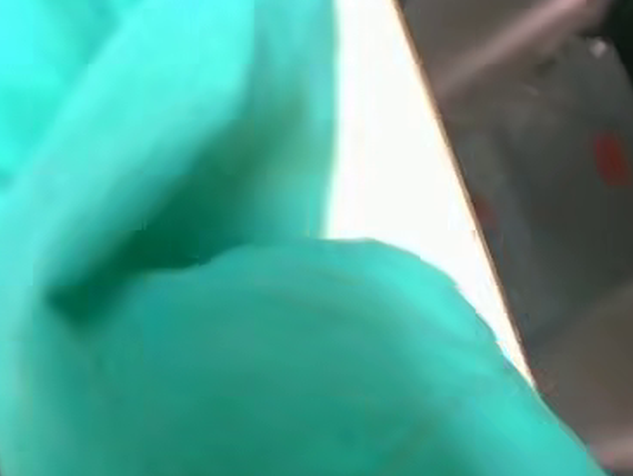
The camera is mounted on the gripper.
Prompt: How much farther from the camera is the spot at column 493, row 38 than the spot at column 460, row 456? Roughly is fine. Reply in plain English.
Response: My estimate is 33 cm.

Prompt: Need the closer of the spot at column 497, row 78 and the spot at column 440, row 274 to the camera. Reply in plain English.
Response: The spot at column 440, row 274.

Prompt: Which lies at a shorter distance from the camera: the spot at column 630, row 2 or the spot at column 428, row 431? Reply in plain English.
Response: Closer: the spot at column 428, row 431

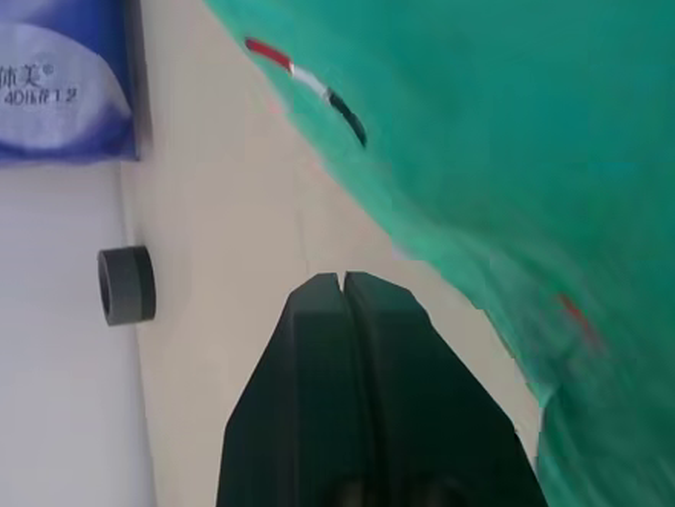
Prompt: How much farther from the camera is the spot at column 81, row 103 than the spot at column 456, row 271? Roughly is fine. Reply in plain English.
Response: My estimate is 25 cm.

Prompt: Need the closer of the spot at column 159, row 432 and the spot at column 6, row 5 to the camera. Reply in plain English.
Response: The spot at column 6, row 5.

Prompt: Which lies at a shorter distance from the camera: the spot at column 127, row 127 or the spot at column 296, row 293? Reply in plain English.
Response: Closer: the spot at column 296, row 293

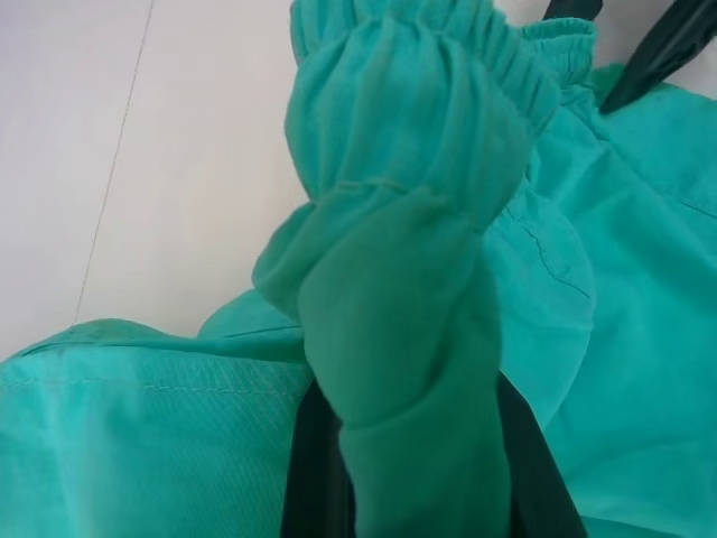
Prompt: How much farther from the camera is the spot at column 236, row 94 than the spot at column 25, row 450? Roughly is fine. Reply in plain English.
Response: My estimate is 18 cm.

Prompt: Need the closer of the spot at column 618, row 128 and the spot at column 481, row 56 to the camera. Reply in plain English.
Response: The spot at column 481, row 56.

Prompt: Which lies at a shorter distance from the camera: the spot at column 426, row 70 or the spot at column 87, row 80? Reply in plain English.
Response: Closer: the spot at column 426, row 70

